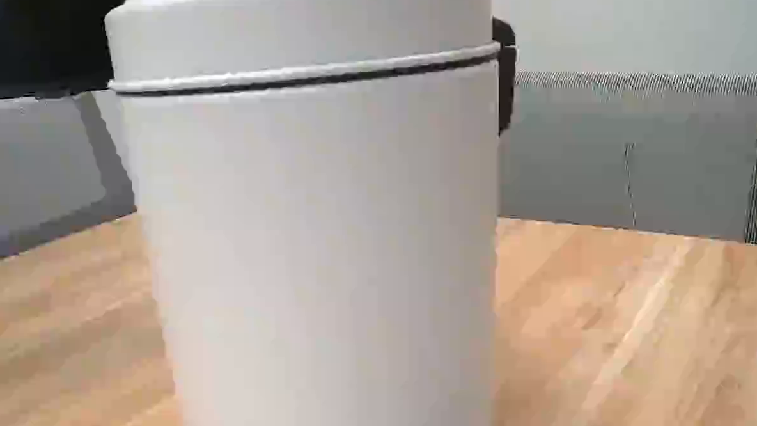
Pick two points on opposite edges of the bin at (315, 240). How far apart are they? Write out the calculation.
Actual size ≈ 14.8 cm
Edges: (144, 237), (495, 232)
Apparent size = √((495 - 144)² + (237 - 232)²) = 351 px
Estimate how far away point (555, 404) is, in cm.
41.6
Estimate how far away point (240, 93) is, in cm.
20.6
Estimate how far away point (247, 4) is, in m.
0.195
